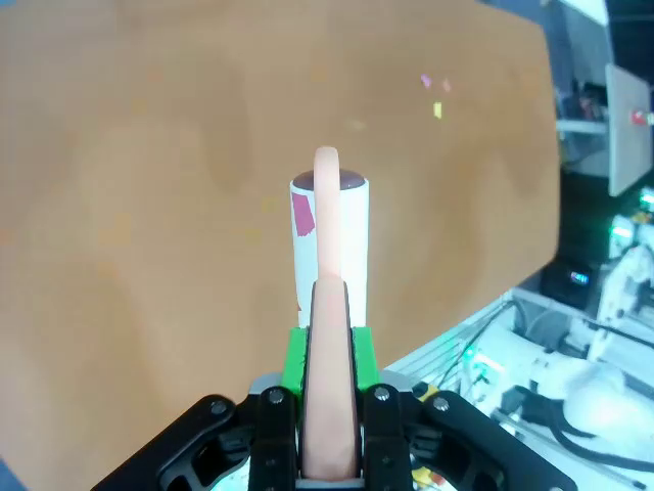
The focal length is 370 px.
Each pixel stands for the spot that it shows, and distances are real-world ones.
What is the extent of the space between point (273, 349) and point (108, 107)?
33.8 centimetres

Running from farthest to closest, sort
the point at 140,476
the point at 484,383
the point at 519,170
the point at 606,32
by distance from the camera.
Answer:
1. the point at 606,32
2. the point at 484,383
3. the point at 519,170
4. the point at 140,476

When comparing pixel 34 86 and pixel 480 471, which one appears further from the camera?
pixel 34 86

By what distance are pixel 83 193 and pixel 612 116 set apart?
5.820ft

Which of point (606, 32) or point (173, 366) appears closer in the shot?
point (173, 366)

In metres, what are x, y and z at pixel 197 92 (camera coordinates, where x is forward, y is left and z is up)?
(0.345, 0.133, 0.164)

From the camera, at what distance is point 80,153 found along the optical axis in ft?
0.973

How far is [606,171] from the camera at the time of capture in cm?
206.1

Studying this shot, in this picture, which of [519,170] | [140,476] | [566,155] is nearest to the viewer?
[140,476]

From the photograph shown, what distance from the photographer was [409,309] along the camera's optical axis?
22.40 inches

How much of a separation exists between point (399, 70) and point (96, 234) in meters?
0.431

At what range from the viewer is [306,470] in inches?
3.58

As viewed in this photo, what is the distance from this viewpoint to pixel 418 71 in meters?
0.487

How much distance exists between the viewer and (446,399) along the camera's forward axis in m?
0.105

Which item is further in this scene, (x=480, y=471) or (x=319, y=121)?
(x=319, y=121)

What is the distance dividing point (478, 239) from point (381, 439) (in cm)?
60.8

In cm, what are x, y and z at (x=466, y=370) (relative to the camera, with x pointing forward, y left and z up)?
(85.1, -35.1, -29.9)

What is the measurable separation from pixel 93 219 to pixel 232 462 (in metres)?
0.311

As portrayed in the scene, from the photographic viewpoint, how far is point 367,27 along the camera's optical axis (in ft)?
1.406

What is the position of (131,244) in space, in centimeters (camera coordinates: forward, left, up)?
(34.2, 19.8, 0.6)

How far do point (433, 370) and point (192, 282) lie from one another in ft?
2.026

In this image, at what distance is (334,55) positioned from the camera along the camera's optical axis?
415 millimetres

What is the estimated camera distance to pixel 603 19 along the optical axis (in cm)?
77.4
